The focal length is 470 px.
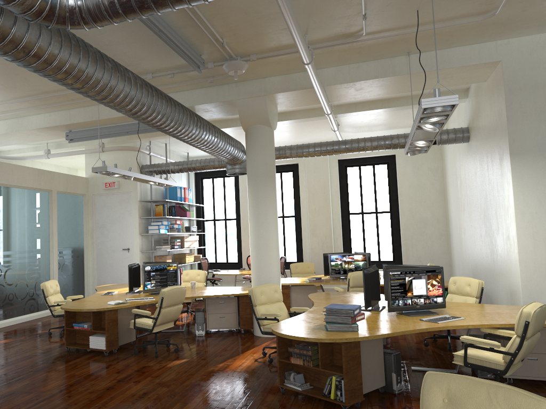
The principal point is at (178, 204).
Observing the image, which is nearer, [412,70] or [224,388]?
[224,388]

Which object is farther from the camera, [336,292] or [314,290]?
[314,290]

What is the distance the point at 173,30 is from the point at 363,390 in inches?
185

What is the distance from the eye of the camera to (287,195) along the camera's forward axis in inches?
840

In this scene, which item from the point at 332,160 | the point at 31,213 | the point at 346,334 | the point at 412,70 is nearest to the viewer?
the point at 346,334

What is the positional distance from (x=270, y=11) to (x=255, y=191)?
11.2 feet

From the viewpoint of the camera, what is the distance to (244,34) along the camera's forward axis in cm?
633

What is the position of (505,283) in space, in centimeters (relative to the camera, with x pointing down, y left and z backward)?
(122, -506, -731)

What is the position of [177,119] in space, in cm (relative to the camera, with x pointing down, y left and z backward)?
(-123, 2, -683)

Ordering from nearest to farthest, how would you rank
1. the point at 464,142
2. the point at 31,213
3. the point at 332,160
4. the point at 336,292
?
the point at 336,292, the point at 464,142, the point at 31,213, the point at 332,160

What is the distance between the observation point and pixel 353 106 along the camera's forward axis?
10.1m

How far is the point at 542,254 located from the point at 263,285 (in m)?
3.79

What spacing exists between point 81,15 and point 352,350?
3.92 meters

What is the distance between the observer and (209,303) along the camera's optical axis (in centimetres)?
858

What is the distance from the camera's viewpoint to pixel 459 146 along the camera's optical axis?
1046 cm

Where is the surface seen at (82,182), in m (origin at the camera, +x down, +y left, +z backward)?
(-0.60, 2.63, -12.91)

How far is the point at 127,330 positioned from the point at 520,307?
18.0 feet

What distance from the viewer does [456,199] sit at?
1122 centimetres

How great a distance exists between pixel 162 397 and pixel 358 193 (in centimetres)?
1797

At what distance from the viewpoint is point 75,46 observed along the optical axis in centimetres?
449

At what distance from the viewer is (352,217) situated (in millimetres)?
20960

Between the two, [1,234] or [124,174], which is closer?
[124,174]

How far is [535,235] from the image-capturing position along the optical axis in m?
6.51
